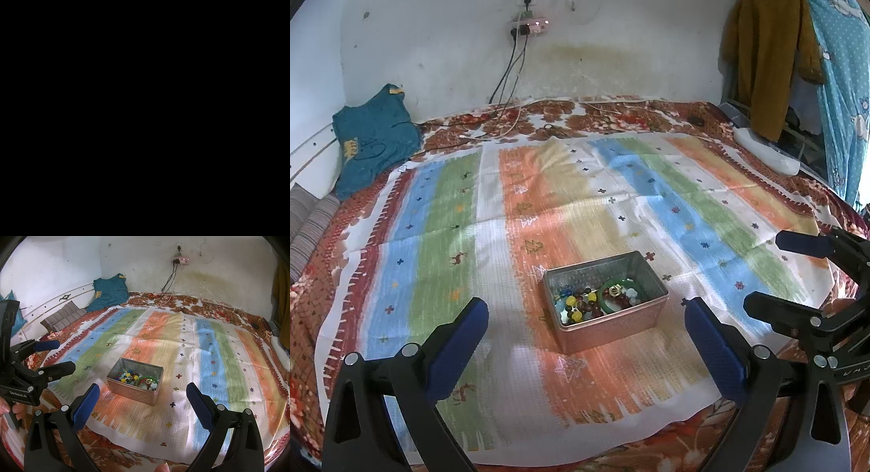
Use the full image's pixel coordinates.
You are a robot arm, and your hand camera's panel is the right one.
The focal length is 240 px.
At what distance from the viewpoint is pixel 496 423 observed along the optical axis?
19.8cm

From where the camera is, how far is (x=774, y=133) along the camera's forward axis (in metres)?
0.803

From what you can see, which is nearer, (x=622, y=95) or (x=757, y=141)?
(x=757, y=141)

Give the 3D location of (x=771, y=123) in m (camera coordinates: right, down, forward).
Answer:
(0.909, -0.535, 0.792)

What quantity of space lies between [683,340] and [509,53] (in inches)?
46.96

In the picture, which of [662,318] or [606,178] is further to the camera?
[606,178]

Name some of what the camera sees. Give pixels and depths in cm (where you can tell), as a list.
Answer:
- striped cloth (581, 192): 56.3 cm
- teal garment (373, 138)
- stained white wall (622, 30): 85.6 cm
- bed (300, 328)
- open rectangular metal tin (609, 328): 27.4 cm

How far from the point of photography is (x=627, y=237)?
17.98 inches

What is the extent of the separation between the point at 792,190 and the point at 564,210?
88.1cm

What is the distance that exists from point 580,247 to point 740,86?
135.2cm

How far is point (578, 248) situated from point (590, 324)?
0.196 metres

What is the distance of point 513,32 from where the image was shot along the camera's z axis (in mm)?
732

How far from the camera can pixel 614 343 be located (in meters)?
0.296

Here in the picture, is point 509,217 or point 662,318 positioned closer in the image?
point 662,318

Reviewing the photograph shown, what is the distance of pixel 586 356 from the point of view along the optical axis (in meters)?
0.282

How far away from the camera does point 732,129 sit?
3.353ft

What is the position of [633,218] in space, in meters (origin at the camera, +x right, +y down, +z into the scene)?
(0.112, -0.035, 0.501)

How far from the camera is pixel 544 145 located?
2.559ft
